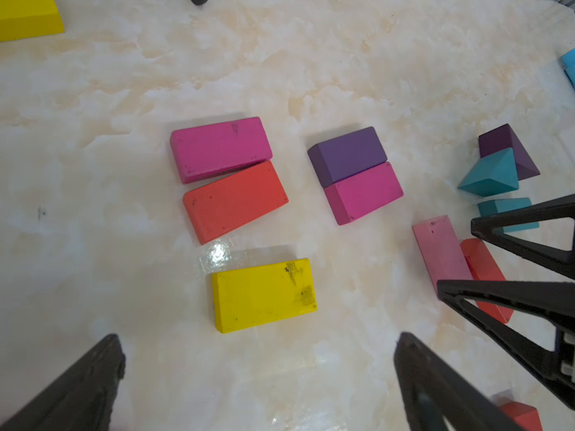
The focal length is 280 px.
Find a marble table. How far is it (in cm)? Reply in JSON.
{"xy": [298, 36], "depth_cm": 24.3}
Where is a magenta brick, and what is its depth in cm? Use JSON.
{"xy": [220, 148], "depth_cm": 17.4}
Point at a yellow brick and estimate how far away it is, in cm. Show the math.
Position in the image: (263, 294)
Opposite edges: (214, 304), (313, 287)
Apparent size = √((313 − 214)² + (304 − 287)²) = 100 px
Real size ≈ 6.1 cm
Depth = focal length × real size ÷ apparent size = 280 × 6.1 ÷ 100 = 17.1 cm
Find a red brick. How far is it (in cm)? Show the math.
Position in the image: (234, 199)
Opposite edges: (190, 220), (279, 180)
Apparent size = √((279 − 190)² + (220 − 180)²) = 98 px
Real size ≈ 6.1 cm
Depth = focal length × real size ÷ apparent size = 280 × 6.1 ÷ 98 = 17.4 cm
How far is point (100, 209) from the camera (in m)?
0.154
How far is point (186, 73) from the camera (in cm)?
19.4
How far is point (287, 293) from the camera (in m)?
0.166
